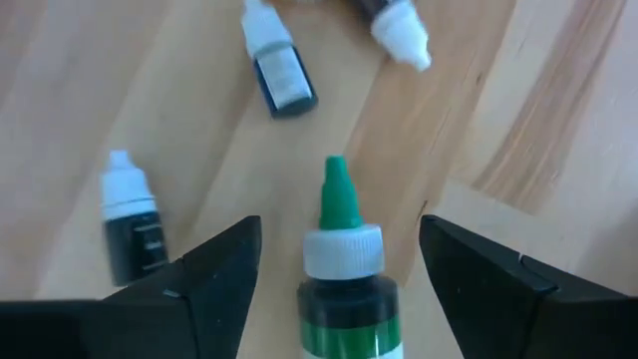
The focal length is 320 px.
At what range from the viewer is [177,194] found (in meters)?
0.13

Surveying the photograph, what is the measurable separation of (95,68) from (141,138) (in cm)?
3.4

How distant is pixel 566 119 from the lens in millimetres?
135

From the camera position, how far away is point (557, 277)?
0.07 meters

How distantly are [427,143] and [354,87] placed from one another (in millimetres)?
38

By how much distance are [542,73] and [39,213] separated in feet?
0.70

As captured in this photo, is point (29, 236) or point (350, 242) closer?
point (350, 242)

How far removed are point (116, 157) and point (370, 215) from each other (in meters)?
0.10

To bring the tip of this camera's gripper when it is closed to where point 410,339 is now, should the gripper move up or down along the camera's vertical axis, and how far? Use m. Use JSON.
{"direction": "down", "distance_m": 0.046}

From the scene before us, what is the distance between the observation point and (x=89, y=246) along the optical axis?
126mm

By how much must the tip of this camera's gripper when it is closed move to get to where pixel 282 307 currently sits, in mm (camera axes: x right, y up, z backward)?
(-25, -32, -19)

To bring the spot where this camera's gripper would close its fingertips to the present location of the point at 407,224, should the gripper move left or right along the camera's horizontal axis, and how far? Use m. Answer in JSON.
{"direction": "right", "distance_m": 0.026}

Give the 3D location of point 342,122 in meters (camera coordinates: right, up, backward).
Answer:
(0.010, 0.023, -0.132)

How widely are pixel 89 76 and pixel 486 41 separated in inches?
6.48

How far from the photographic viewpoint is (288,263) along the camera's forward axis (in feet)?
0.42

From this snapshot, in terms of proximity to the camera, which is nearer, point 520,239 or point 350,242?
point 350,242

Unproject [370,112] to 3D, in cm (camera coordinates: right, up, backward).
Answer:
(2.1, 2.7, -13.3)

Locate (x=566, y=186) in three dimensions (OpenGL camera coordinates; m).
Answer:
(0.104, -0.003, -0.134)

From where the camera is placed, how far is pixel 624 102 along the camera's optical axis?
13.7 cm

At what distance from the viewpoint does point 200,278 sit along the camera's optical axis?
0.07 m

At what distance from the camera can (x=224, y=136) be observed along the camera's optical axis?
130 mm

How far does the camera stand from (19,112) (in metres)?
0.13

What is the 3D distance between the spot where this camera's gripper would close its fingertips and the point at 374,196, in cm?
2.8

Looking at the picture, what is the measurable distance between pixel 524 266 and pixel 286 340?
93 mm

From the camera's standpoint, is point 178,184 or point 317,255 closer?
point 317,255
